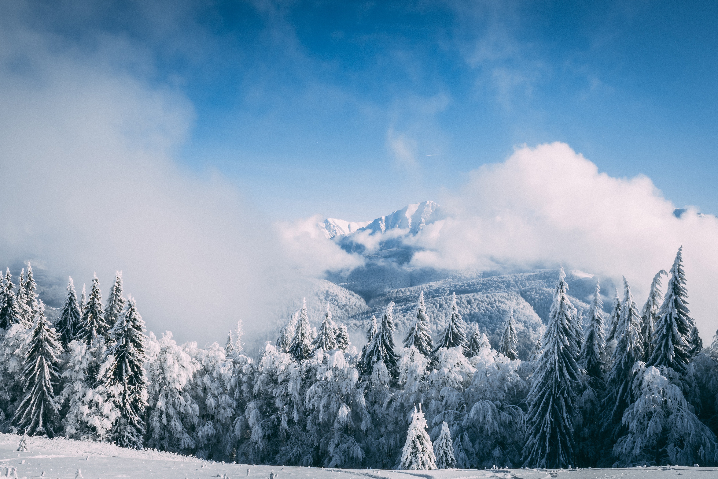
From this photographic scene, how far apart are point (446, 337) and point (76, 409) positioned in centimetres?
3172

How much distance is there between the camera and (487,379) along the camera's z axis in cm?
2490

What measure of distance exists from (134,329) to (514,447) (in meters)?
30.1

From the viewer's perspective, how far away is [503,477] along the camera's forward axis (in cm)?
971

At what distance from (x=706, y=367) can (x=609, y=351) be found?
7.12 meters

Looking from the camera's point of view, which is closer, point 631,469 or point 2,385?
point 631,469

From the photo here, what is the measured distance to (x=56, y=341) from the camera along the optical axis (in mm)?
27813

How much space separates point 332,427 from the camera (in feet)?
92.2

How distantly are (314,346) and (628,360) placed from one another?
27.2m

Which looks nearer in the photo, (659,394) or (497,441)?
(659,394)

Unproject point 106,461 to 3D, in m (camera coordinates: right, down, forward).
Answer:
(-8.00, 7.06, 10.57)

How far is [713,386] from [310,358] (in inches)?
1123

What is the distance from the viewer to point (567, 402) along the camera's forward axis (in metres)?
22.6

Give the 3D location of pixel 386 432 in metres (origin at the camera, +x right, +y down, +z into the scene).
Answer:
(2.17, 15.48, 26.71)

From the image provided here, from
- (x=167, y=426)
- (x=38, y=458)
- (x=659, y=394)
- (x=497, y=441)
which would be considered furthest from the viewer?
(x=167, y=426)

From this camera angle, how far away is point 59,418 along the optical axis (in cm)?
2750

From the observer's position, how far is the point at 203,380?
100 feet

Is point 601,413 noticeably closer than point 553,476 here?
No

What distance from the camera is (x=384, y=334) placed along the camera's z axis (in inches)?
1234

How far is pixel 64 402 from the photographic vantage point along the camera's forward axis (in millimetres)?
27801

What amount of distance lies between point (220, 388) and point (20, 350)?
16220mm

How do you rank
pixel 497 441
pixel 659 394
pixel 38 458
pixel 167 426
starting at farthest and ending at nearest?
1. pixel 167 426
2. pixel 497 441
3. pixel 659 394
4. pixel 38 458

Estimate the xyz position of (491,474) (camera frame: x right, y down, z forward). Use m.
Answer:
(4.12, 7.34, 10.42)
